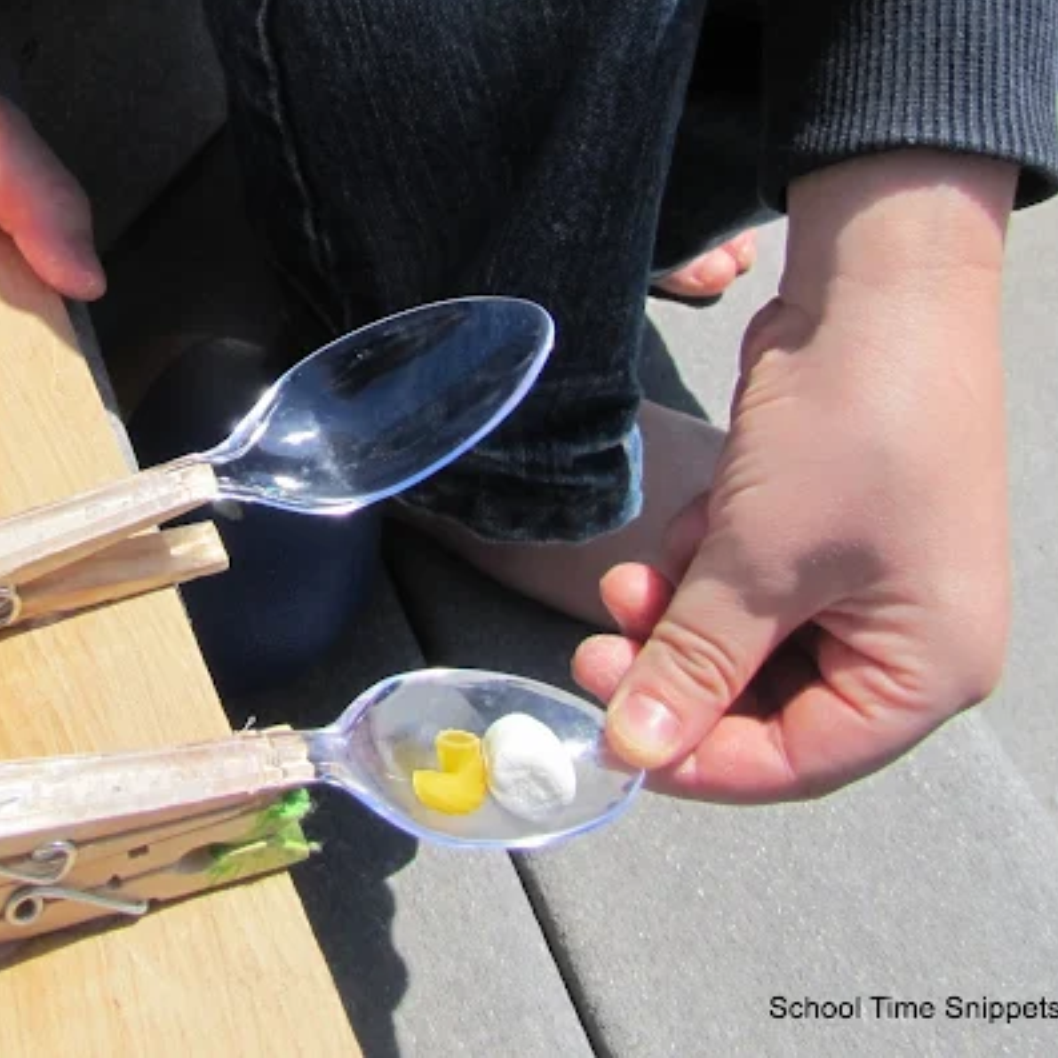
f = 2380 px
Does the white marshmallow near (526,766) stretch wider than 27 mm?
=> No.
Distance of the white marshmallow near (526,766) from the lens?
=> It's about 354 mm away.
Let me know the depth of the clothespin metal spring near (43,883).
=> It's roughly 329 mm from the lens.
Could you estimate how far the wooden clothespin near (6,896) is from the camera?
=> Roughly 332 mm.
